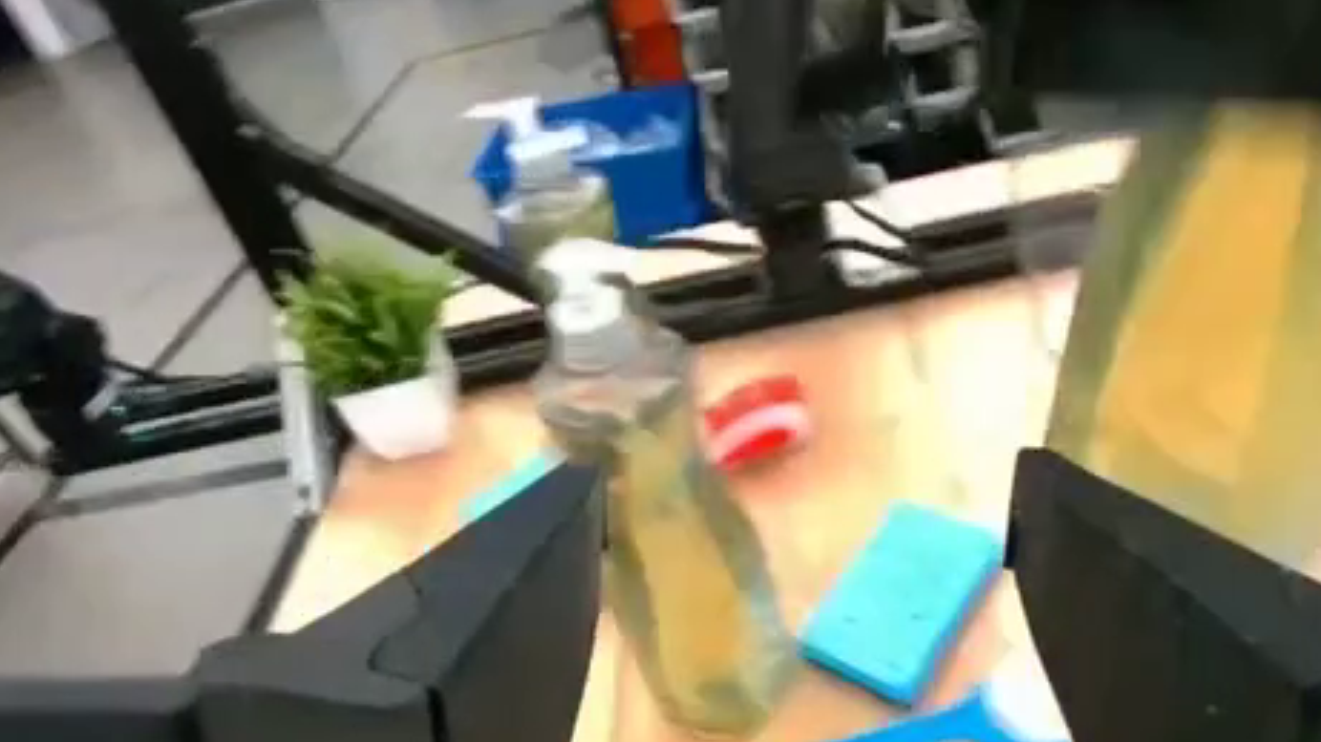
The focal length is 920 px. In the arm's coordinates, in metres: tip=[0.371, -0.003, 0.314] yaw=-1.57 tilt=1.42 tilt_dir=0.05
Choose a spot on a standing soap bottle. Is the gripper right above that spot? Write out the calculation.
Standing soap bottle: at (649, 542)
Spot straight below the gripper: below the image
Gap right in the image ≈ -0.086 m
Gap up in the image ≈ 0.201 m
Image right, in the arm's axes = (cos(yaw), sin(yaw)) = (cos(-1.57), sin(-1.57)) = (0.001, -1.000)
Image up, in the arm's axes = (-sin(yaw), cos(yaw)) = (1.000, 0.001)
Move = gap right × image right + gap up × image up = -0.086 × (0.001, -1.000) + 0.201 × (1.000, 0.001) = (0.201, 0.086) m
New position = tip + move = (0.371, -0.003) + (0.201, 0.086) = (0.572, 0.083) m
Distance to move = √(0.201² + 0.086²) = 0.219 m
Lined up (within 0.02 m)? 0.219 ≥ 0.02, so no
